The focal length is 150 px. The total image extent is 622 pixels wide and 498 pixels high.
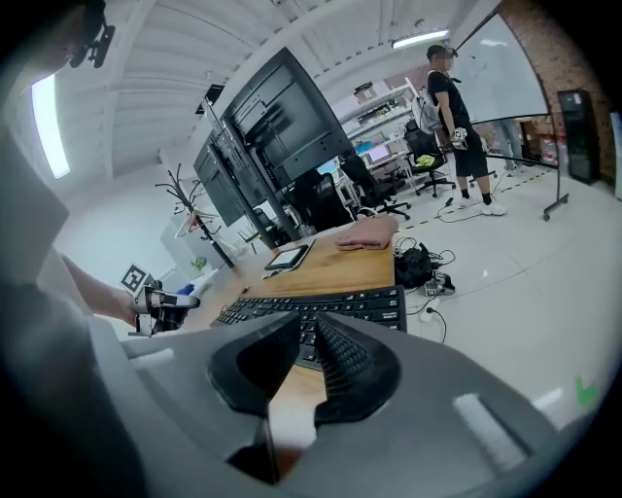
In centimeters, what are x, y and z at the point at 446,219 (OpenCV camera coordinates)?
(151.1, -29.3, 127.8)

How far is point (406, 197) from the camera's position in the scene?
7.339 feet

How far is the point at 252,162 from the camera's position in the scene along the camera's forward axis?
0.67m

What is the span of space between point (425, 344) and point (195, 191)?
2.88 meters

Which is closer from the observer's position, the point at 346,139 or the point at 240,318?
the point at 240,318

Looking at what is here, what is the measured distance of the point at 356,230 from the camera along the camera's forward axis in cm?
40.6

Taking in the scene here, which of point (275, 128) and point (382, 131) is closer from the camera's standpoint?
point (275, 128)

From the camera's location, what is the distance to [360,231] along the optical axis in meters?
0.38

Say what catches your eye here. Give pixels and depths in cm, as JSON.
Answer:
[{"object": "keyboard", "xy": [321, 306], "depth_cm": 22.5}]

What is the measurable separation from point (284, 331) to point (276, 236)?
2.93 metres

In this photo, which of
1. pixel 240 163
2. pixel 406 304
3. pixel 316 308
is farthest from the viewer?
pixel 406 304

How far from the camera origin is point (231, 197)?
40.17 inches

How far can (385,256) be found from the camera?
0.28m

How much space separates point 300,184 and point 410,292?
5.543ft

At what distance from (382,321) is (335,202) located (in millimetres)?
1667

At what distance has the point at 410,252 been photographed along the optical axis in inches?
43.02

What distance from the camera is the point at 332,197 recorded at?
1.69m

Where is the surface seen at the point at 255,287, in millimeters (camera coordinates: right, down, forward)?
(-191, 143, 472)
